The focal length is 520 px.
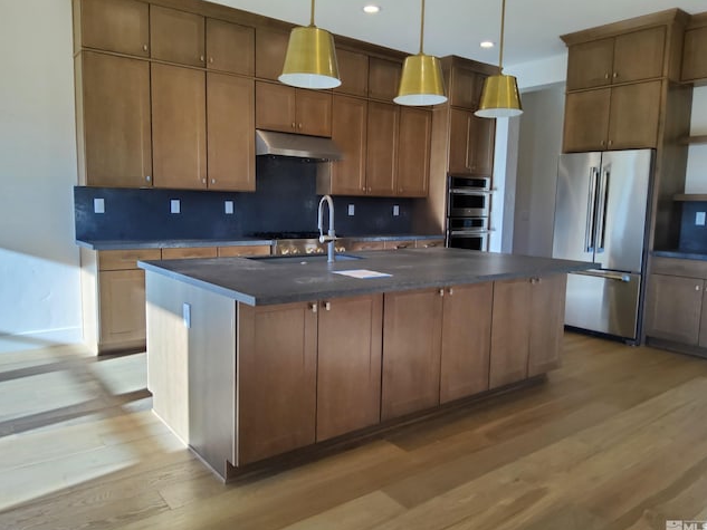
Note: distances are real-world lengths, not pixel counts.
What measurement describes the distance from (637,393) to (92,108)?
445 cm

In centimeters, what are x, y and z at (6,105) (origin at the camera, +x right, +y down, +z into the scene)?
(-267, -123, 398)

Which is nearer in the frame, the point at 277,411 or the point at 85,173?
the point at 277,411

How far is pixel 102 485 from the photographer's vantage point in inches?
86.0

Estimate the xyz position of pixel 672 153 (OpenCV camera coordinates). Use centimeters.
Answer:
(289, -101, 466)

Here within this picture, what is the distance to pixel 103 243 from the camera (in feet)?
12.9

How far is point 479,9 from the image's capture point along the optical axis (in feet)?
14.2

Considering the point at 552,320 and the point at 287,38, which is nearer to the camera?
the point at 552,320

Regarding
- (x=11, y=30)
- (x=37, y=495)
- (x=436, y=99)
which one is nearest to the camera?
(x=37, y=495)

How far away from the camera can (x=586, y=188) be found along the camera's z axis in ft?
16.1

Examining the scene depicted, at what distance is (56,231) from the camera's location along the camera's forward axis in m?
4.25

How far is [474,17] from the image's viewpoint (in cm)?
451

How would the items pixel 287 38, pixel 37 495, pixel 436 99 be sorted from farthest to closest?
pixel 287 38
pixel 436 99
pixel 37 495

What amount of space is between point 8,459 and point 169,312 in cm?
96

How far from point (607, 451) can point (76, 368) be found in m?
3.44

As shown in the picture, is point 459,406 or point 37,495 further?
point 459,406

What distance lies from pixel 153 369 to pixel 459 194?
4146 millimetres

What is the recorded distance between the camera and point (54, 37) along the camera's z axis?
410 cm

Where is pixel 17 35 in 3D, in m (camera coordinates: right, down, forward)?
(-2.58, -1.77, 3.97)

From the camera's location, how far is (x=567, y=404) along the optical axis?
10.6ft

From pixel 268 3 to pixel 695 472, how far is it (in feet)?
14.2

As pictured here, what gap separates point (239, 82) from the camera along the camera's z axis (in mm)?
4620

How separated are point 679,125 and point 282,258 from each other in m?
3.92
